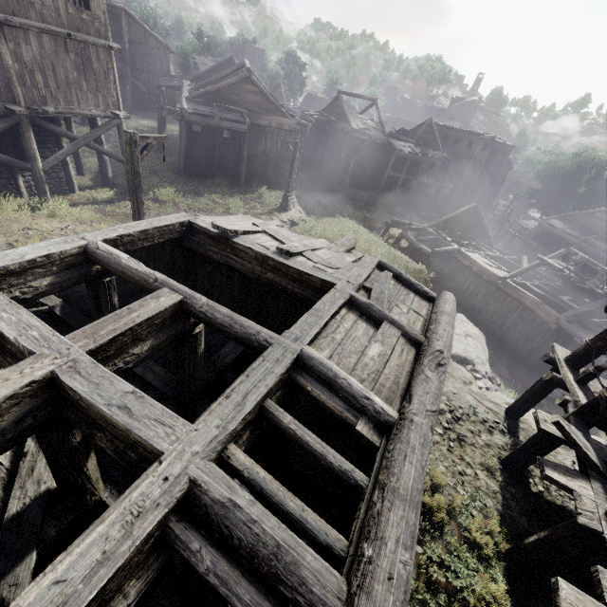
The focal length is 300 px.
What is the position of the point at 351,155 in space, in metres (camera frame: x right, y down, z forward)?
(5.50, -17.04, 34.84)

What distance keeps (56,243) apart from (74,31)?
14.1m

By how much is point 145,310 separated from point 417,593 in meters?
6.88

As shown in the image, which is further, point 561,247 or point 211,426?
point 561,247

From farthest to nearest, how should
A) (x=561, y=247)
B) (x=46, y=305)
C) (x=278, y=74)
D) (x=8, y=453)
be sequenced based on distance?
(x=278, y=74), (x=561, y=247), (x=46, y=305), (x=8, y=453)

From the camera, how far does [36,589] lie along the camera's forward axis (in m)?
2.11

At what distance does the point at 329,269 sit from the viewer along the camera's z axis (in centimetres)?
705

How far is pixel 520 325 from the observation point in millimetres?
20844

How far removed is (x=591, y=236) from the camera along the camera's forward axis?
31859 mm

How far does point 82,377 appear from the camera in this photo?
138 inches

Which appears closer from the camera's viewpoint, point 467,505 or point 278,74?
point 467,505

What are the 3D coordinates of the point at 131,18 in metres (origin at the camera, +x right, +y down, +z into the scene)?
(-21.80, -36.10, 38.44)

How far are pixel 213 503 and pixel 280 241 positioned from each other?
6307mm

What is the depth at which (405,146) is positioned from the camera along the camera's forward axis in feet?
115

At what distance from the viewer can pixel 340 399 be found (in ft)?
14.9

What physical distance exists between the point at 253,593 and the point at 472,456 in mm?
7595

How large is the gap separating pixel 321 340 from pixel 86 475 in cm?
420

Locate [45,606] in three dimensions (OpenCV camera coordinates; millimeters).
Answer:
(-1741, 2042, 2045)

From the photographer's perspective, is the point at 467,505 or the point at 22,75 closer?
the point at 467,505

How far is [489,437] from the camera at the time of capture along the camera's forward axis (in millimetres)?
8797

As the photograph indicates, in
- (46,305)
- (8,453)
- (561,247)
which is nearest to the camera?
(8,453)

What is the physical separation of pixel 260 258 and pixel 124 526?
5.50 meters

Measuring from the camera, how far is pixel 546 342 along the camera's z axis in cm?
1933
